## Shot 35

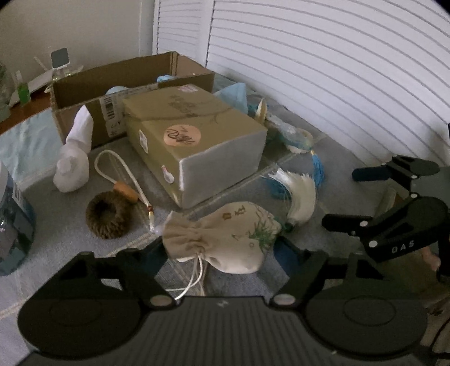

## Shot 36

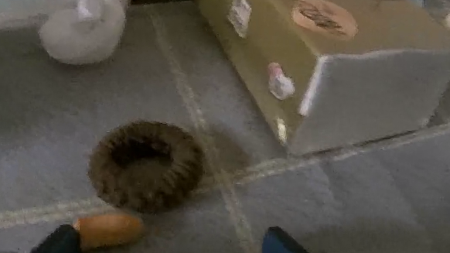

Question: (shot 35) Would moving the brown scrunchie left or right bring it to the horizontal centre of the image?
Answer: right

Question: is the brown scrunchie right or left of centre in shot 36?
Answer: left

